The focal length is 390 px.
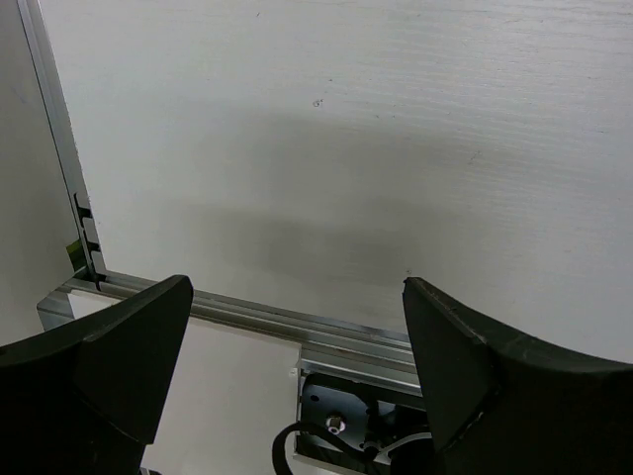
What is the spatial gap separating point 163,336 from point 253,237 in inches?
4.59

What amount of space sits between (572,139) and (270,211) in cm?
15.1

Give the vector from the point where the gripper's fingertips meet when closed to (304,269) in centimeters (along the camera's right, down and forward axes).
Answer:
(0.2, 0.1, 8.9)

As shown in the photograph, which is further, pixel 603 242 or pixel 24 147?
pixel 24 147

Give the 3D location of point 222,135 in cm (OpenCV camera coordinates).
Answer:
(-4.7, -5.8, 21.0)

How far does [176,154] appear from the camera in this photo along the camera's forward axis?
22.3 cm

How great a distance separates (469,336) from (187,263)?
0.21 metres

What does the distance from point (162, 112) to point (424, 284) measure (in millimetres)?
169

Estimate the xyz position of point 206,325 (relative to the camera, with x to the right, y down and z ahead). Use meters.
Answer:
(-0.073, 0.060, 0.277)

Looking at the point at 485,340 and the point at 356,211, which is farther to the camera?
the point at 356,211

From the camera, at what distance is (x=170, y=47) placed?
0.640 feet

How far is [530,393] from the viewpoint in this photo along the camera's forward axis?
6.3cm

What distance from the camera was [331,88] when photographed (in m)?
0.18

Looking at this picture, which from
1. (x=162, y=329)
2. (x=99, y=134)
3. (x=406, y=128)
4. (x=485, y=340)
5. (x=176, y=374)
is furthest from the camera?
(x=176, y=374)

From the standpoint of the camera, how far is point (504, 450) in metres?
0.07

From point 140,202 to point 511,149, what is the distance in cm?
21.3

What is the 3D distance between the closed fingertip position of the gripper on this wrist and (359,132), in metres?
0.09

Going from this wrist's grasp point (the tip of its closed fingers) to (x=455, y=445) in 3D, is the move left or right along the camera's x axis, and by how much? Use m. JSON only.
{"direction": "right", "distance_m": 0.042}

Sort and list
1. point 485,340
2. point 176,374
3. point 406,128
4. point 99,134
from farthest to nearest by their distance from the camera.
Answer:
point 176,374
point 99,134
point 406,128
point 485,340

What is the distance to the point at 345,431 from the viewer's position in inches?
11.45

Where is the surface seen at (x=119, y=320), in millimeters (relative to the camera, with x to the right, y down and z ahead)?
(-49, 20, 99)

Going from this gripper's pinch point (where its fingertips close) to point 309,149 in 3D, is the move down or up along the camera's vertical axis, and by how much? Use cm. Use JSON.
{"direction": "up", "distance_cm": 6.4}

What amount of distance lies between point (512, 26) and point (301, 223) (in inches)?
5.28

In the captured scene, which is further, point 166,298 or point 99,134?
point 99,134

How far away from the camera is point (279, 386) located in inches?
11.23

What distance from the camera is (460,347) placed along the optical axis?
93 millimetres

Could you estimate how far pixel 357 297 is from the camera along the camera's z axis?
0.24 meters
